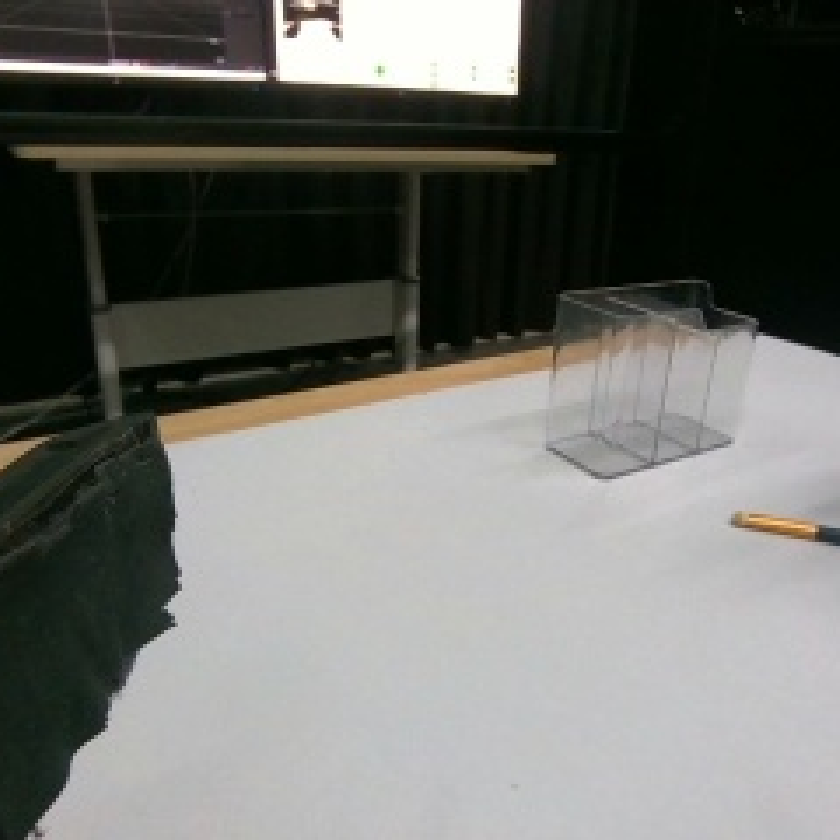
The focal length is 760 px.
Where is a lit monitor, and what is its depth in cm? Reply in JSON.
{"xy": [218, 36], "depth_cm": 164.9}
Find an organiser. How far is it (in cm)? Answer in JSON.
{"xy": [649, 376], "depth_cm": 45.0}
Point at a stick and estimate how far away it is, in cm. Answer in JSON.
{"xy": [813, 533], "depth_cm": 40.6}
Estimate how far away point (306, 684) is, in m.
0.287
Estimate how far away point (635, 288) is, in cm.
50.1
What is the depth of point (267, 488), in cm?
42.8
